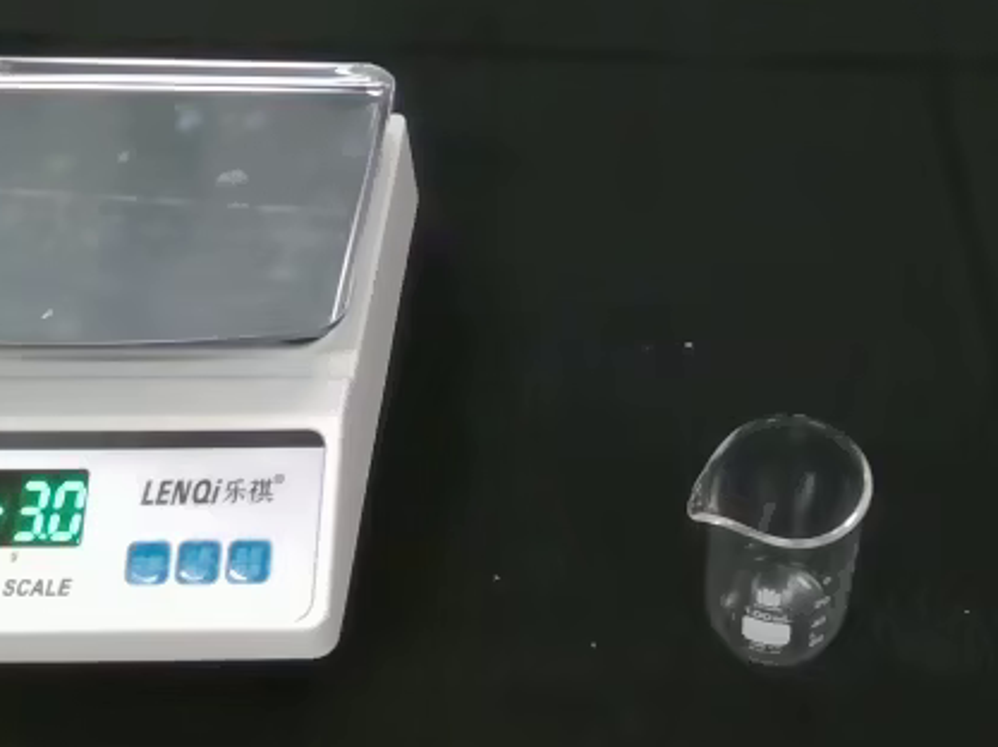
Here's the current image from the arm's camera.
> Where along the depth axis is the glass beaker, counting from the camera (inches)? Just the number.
19.9
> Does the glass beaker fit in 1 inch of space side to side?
Nope.
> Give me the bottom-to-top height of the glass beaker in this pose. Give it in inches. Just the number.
3.0
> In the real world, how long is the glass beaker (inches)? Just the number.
3.5
